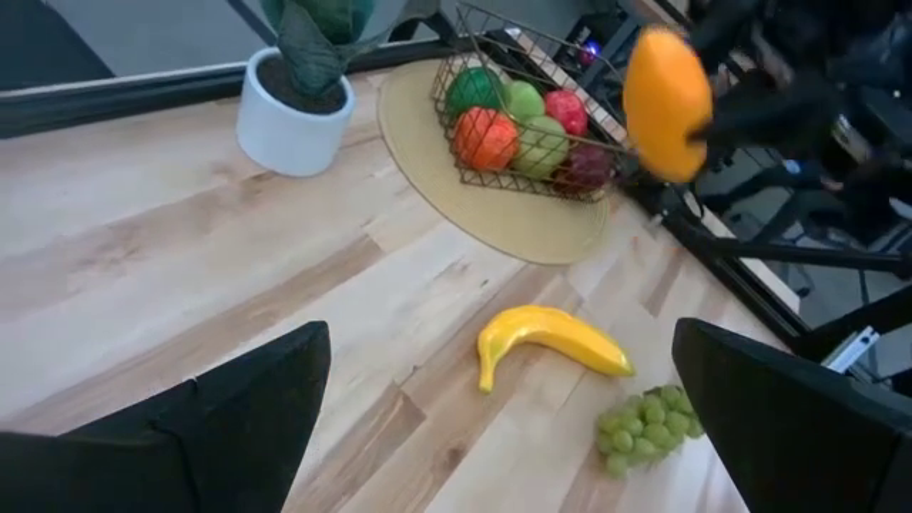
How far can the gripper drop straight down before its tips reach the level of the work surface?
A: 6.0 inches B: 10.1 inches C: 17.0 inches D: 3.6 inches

B: 10.1 inches

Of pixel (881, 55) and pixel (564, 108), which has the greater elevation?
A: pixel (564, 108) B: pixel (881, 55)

B: pixel (881, 55)

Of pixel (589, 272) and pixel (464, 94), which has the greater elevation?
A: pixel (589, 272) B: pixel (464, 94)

B: pixel (464, 94)

